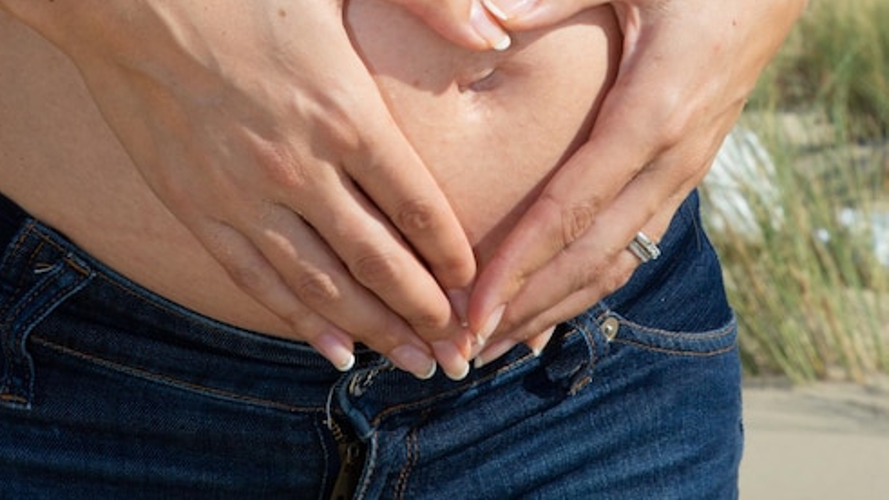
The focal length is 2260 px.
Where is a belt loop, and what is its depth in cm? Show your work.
Pixel: (29, 317)
Endpoints: (0, 403), (66, 254)
Size in the image = sqrt((66 - 0)^2 + (403 - 254)^2) = 163 px
True size: about 5.2 cm
Depth = focal length * true size / size in the image = 2260 * 5.2 / 163 = 72.1 cm
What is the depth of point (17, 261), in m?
0.725
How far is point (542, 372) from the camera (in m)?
0.758
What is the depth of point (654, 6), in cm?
70.4
